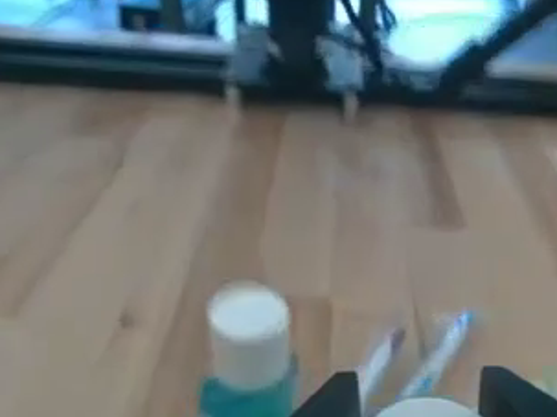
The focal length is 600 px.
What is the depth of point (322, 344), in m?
0.295
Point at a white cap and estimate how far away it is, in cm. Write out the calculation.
Location: (249, 309)
Opposite edges: (210, 336), (287, 336)
Size in pixels = 287 − 210 = 77 px
Actual size ≈ 2.2 cm
Depth = focal length × actual size ÷ size in pixels = 600 × 2.2 ÷ 77 = 17.1 cm
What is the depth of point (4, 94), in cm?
51.9
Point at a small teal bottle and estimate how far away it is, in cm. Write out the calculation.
Location: (249, 386)
Opposite edges: (208, 378), (296, 387)
Size in pixels = √((296 − 208)² + (387 − 378)²) = 88 px
Actual size ≈ 2.7 cm
Depth = focal length × actual size ÷ size in pixels = 600 × 2.7 ÷ 88 = 18.4 cm
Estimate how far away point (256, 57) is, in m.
0.552
